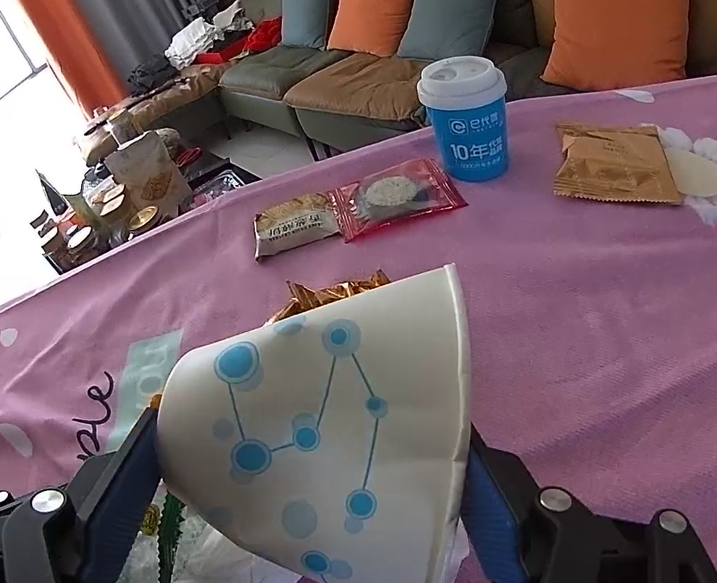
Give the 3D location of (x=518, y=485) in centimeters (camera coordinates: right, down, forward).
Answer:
(3.4, 3.9, 8.2)

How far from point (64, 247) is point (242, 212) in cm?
92.8

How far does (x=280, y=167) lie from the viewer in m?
1.98

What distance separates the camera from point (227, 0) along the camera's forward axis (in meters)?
2.82

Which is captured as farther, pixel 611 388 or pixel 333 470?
pixel 611 388

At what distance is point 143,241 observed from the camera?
35.8cm

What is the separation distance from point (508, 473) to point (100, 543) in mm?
83

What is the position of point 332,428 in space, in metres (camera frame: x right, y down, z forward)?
(-0.006, 0.031, 0.099)

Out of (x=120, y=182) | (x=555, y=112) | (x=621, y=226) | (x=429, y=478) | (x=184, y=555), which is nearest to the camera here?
(x=429, y=478)

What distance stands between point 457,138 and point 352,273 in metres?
0.12

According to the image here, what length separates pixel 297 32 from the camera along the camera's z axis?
192.4 cm

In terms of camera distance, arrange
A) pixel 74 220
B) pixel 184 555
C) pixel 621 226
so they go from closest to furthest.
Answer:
1. pixel 184 555
2. pixel 621 226
3. pixel 74 220

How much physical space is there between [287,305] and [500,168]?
0.573 ft

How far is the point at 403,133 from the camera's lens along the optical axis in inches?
46.77

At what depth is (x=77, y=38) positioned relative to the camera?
2535mm

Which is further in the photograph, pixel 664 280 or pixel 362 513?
pixel 664 280

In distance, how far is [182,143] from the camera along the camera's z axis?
1.39 metres

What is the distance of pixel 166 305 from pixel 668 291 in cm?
31.9

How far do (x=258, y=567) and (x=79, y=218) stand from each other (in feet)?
4.16

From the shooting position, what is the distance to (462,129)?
271 mm

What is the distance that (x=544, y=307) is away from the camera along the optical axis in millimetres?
213

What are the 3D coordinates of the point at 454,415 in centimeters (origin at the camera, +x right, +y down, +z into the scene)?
(2.2, 2.8, 9.6)

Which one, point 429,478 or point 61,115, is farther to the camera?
point 61,115
